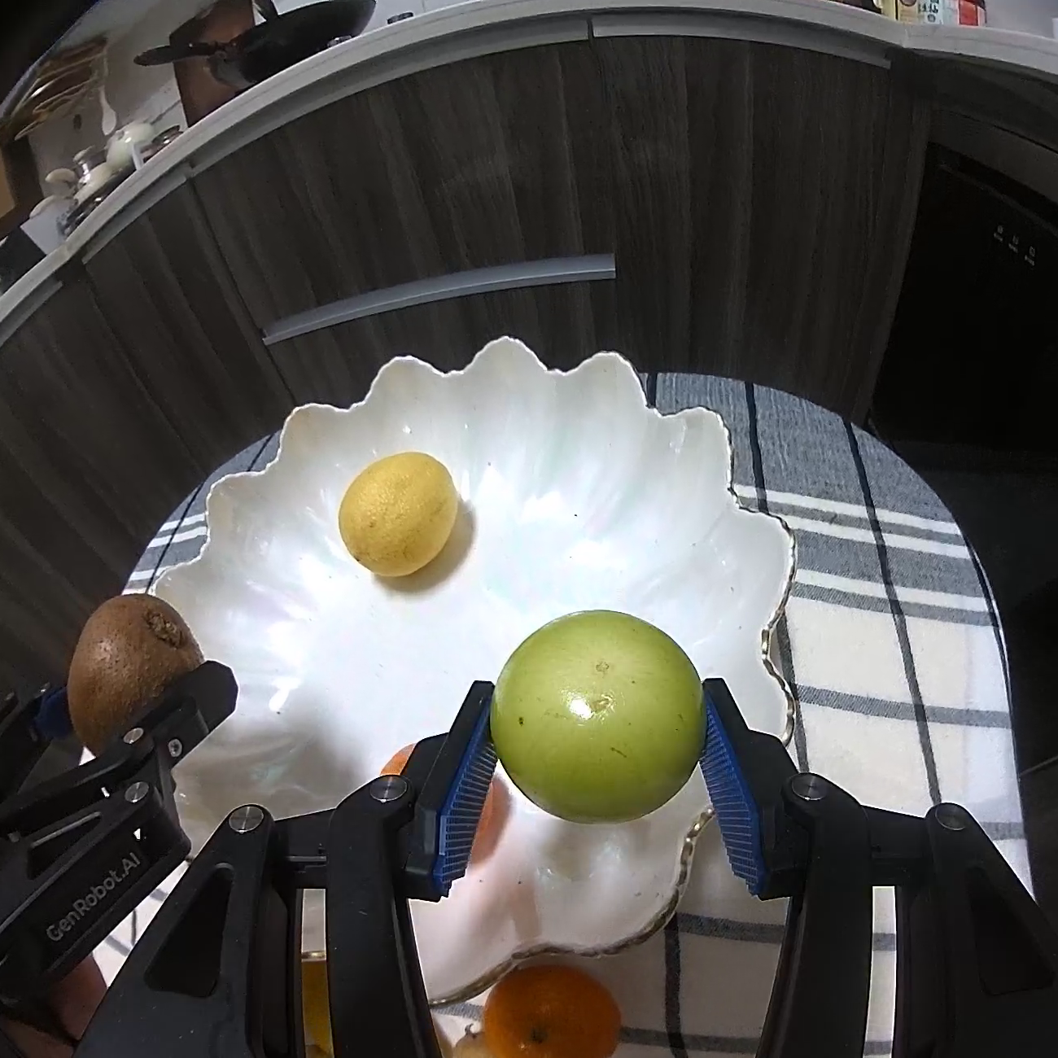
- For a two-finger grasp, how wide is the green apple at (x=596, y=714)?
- 4 cm
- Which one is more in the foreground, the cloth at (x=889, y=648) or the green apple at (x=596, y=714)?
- the green apple
